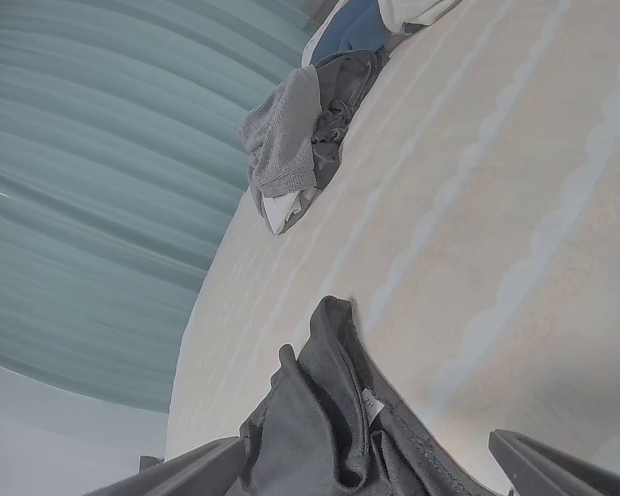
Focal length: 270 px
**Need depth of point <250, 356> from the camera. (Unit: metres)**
About 0.351 metres

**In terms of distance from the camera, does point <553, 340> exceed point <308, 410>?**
No

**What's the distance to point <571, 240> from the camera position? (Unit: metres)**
About 0.082 metres

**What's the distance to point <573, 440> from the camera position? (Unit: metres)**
About 0.048 metres

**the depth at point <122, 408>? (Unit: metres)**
About 1.975 metres

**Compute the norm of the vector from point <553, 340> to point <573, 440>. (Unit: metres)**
About 0.039 metres

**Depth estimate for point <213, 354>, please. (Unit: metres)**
About 0.573 metres

